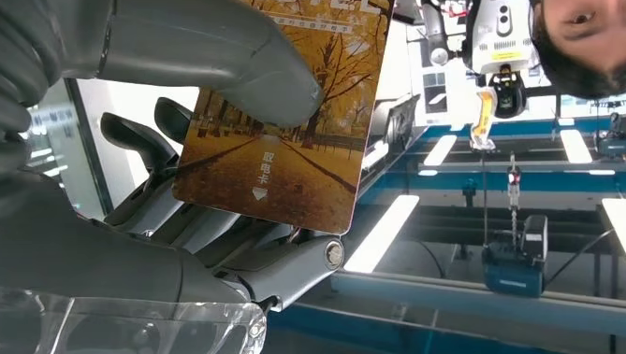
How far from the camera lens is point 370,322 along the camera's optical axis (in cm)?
231.7

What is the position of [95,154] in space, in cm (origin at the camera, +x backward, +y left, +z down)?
(-338.8, 185.0, -19.2)

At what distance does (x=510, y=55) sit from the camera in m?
1.778

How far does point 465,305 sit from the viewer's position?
2.243 meters

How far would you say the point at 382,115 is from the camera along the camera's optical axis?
18.239 ft

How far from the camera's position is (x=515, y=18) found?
1707 millimetres

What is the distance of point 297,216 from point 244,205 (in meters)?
0.017

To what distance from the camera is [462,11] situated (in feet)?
6.145

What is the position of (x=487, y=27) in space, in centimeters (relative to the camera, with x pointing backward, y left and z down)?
(-176.7, -77.6, -66.5)

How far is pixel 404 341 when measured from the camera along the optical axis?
2.278m

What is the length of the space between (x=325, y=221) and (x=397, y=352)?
242.1 cm

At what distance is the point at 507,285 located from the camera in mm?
1994
